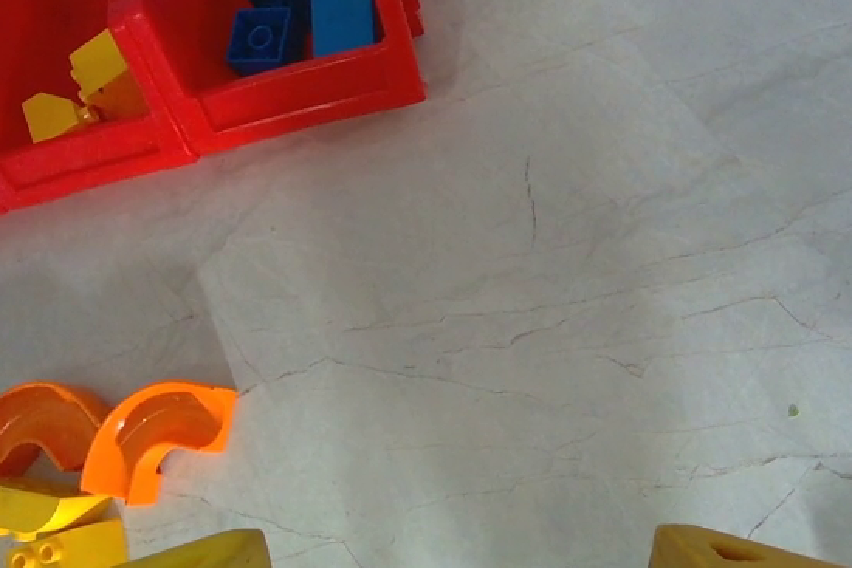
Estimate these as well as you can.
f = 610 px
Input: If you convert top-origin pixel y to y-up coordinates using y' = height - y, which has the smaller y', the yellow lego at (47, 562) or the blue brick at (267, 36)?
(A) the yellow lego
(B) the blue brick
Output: (A)
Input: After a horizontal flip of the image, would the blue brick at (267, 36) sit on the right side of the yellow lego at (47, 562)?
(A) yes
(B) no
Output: (B)
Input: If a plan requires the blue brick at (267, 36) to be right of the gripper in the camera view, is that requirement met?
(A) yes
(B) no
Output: (B)
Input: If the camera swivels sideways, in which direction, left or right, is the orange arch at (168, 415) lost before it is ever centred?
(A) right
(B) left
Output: (A)
